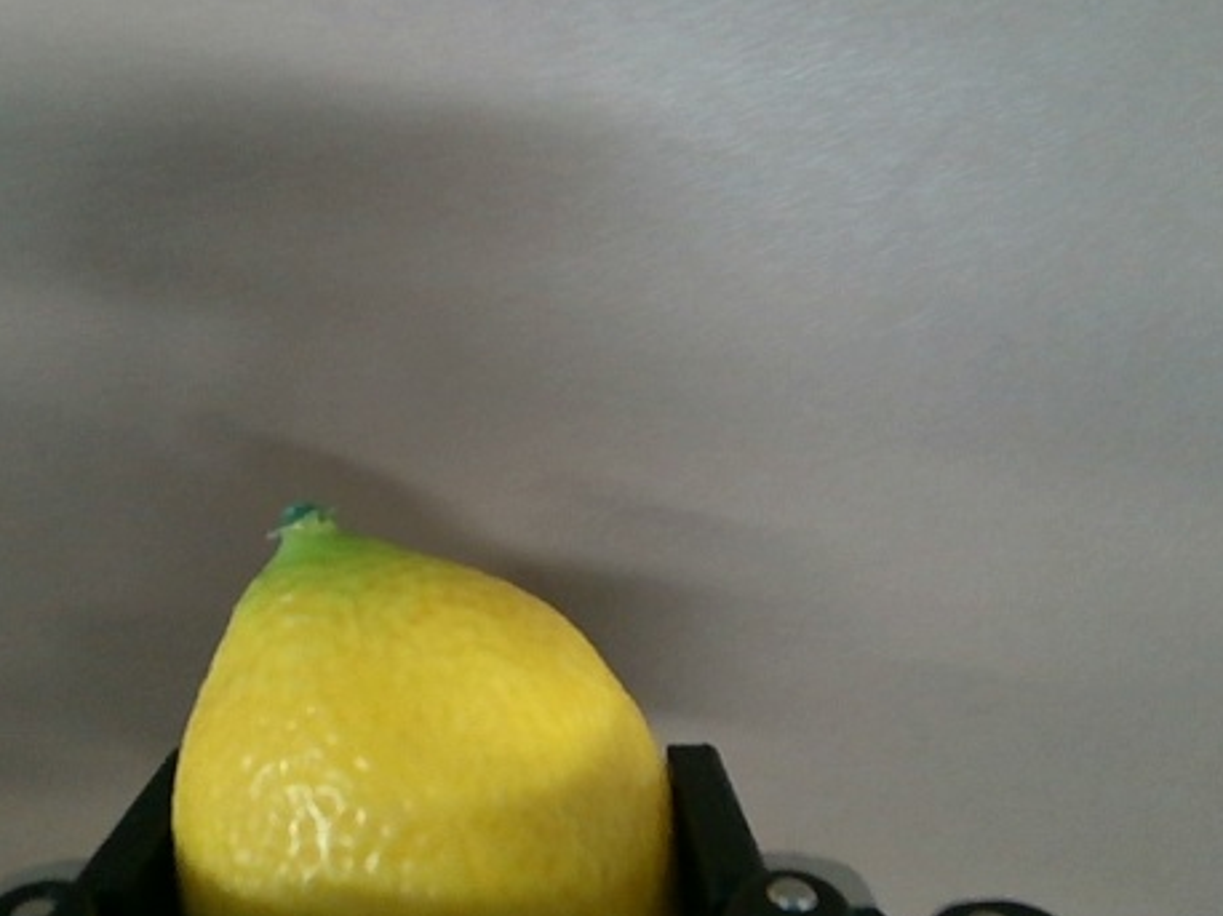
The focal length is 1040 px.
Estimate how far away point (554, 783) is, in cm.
12.0
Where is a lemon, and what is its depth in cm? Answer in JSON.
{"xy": [428, 839], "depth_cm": 11.3}
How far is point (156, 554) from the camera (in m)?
0.19
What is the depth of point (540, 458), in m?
0.18
